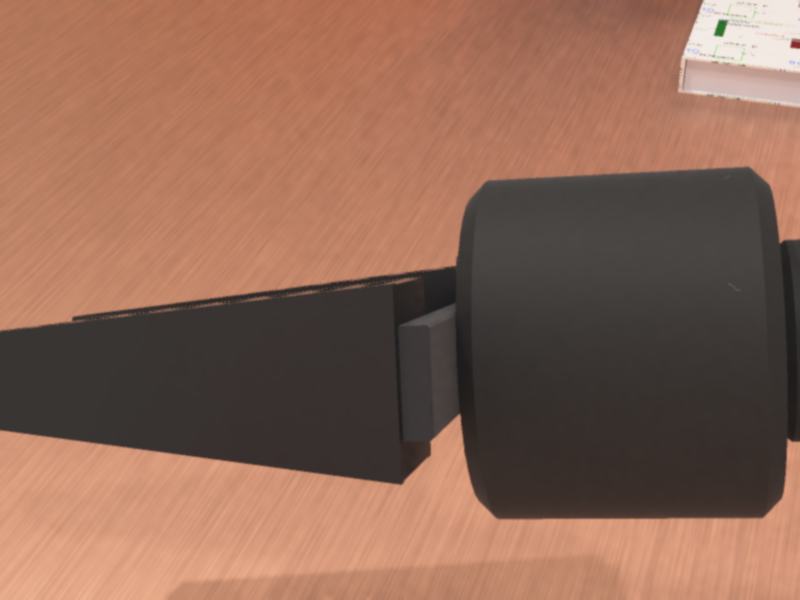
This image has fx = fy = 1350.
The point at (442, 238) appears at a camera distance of 546mm.
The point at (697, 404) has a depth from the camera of 256mm.
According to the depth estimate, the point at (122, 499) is 414mm from the camera.
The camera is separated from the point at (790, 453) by 432mm.
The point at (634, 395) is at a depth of 258mm.
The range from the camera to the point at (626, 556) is 393mm.
